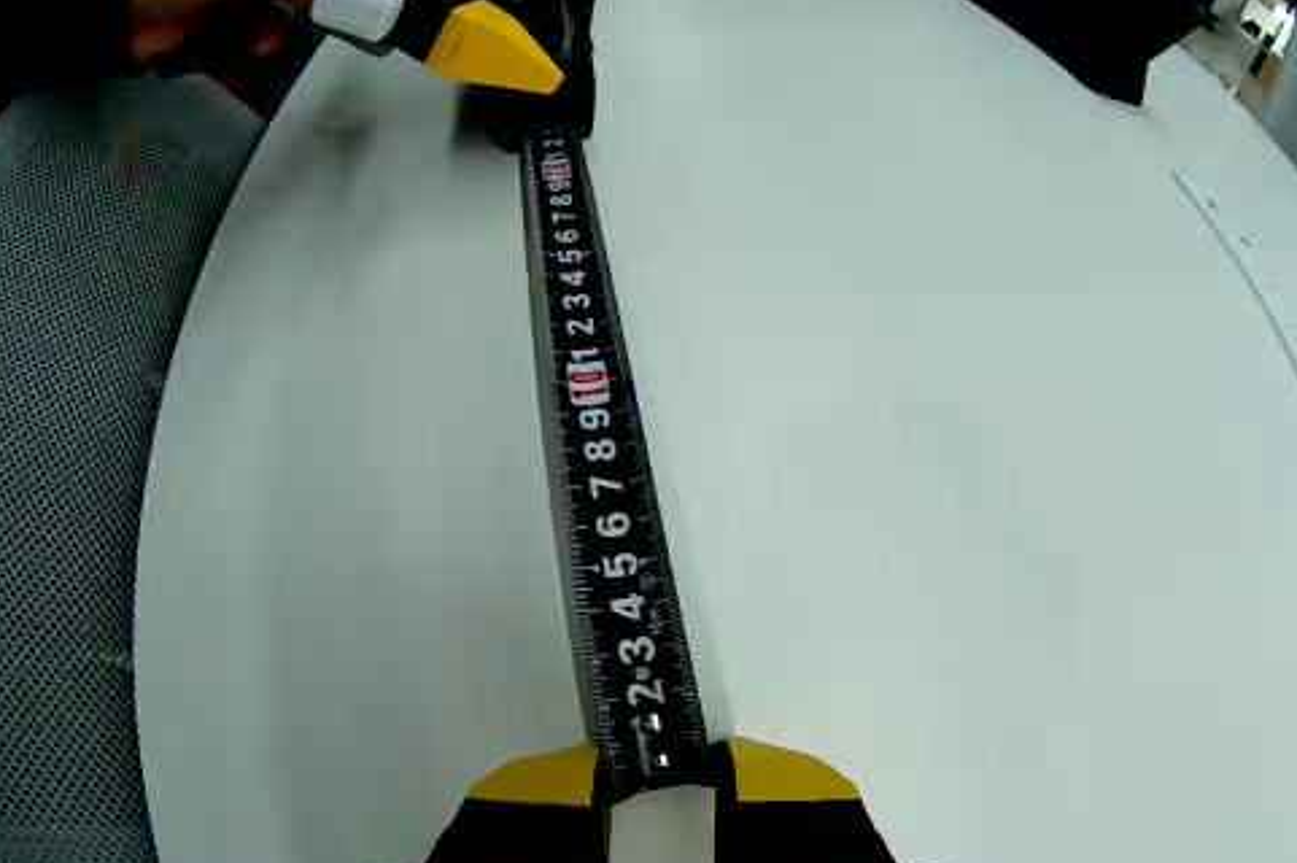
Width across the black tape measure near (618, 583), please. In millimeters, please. About 23 mm.
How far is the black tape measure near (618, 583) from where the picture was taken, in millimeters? About 119 mm.
